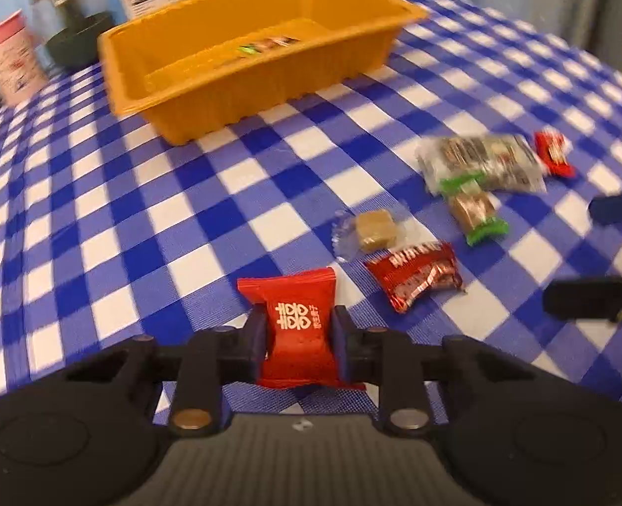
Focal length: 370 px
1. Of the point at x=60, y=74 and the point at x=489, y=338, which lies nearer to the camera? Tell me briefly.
Going with the point at x=489, y=338.
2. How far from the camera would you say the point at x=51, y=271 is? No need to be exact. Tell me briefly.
Maybe 21 cm.
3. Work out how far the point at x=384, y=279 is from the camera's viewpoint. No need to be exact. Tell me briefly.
18 cm or so.
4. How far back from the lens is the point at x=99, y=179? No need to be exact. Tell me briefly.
Somewhere near 27 cm.
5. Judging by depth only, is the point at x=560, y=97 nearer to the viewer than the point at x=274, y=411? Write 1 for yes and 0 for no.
0
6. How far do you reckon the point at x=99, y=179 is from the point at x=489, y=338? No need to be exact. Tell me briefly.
Looks like 30 cm.
